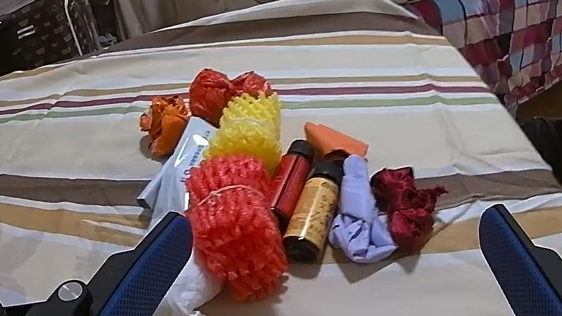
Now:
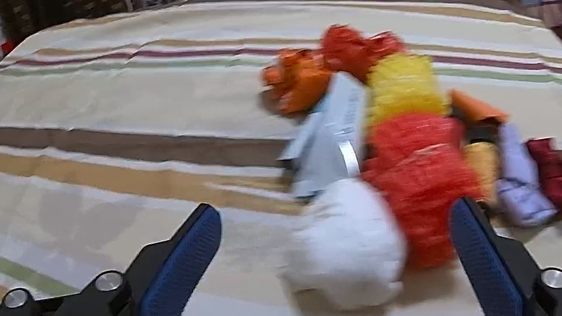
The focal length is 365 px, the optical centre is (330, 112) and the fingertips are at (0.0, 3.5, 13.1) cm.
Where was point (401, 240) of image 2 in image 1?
[203, 273]
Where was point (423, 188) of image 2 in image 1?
[206, 227]
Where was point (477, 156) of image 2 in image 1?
[311, 191]
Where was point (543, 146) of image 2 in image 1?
[400, 176]
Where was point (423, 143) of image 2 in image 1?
[223, 184]
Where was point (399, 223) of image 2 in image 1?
[201, 258]
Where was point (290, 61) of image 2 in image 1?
[159, 108]
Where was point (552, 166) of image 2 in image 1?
[400, 198]
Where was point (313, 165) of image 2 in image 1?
[160, 204]
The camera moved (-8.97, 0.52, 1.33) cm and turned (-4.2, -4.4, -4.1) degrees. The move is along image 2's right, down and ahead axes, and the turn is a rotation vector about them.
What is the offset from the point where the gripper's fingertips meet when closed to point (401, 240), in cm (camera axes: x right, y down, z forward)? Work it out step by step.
Same point in image 1: (203, 273)
Lens distortion: too large to triangulate
Depth ≈ 15.8 cm
Right of the camera ≈ 3.2 cm
Down from the camera ≈ 5.9 cm
From the fingertips = (right, down, depth) - fingertips = (3.2, 5.9, 15.8) - (0.0, 3.5, 13.1) = (3.2, 2.4, 2.7) cm
If I closed now, would that point be between the fingertips? no
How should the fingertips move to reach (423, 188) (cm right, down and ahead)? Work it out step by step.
Same point in image 1: (206, 227)
Lens distortion: noticeable, but triangulation still works here
Corrected for the turn = (206, 227) rotated by (4.2, 4.4, 4.1) degrees = (232, 188)
Parallax in x = 232 - 423 = -191 px
Pixels from centre = 232 - 330 = -98 px
Depth = (focal length · move right - pixels from centre · move ahead) / parallax = (365 · (-8.97) - (-98) · 1.33) / (-191) = (-3274.05 - (-130.34)) / (-191) = -3143.71 / (-191) = 16.5 cm
Right of the camera ≈ 4.3 cm
Down from the camera ≈ 3.6 cm
From the fingertips = (right, down, depth) - fingertips = (4.3, 3.6, 16.5) - (0.0, 3.5, 13.1) = (4.3, 0.1, 3.4) cm
If I closed now, would that point be between the fingertips? no
